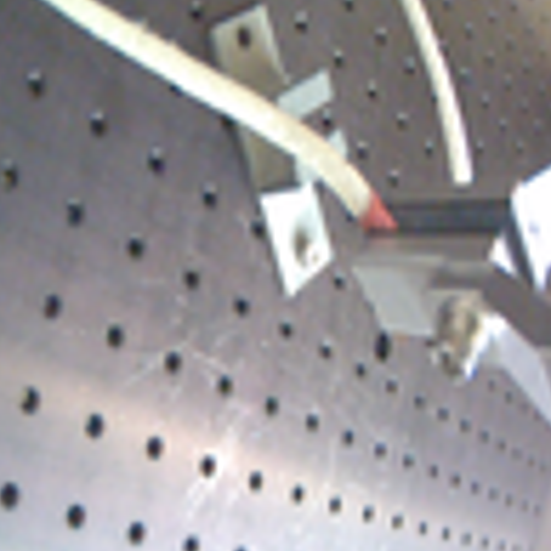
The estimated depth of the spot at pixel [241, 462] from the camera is 232 mm.
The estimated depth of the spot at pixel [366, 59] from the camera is 281 mm.
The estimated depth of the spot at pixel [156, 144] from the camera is 209 mm.
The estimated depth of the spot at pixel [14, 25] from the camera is 175 mm.
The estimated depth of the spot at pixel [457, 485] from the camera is 333 mm.
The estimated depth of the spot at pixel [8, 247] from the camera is 175 mm.
